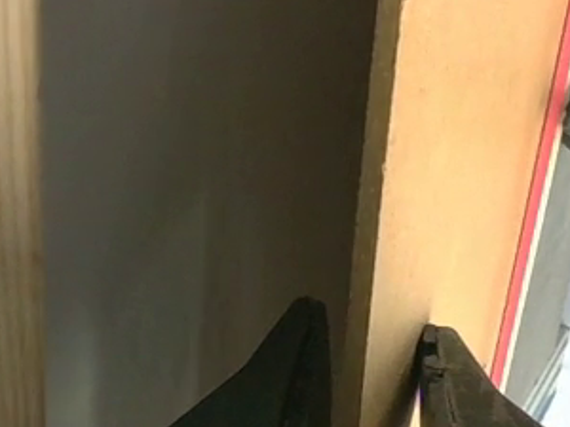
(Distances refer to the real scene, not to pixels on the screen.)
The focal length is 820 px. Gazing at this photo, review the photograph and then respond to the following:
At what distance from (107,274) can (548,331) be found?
22.15 inches

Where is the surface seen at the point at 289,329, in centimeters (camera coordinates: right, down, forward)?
(0.1, 1.9, 13.3)

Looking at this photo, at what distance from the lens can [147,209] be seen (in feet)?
0.49

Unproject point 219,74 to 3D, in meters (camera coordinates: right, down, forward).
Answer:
(-0.012, -0.026, 0.160)

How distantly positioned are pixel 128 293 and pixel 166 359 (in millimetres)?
22

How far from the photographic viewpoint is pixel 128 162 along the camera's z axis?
0.14 m

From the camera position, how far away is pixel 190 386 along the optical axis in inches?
7.03

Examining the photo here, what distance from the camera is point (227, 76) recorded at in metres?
0.16

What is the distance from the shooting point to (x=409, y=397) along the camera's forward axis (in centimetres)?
13.7

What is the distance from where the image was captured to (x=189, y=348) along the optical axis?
6.89 inches

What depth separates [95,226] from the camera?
141 millimetres

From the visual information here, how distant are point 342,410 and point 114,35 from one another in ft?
0.22

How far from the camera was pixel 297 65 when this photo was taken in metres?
0.18

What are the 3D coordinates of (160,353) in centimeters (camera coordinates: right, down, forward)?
(-2.4, 2.8, 16.6)

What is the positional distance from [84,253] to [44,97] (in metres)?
0.03

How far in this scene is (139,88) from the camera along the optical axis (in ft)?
0.46
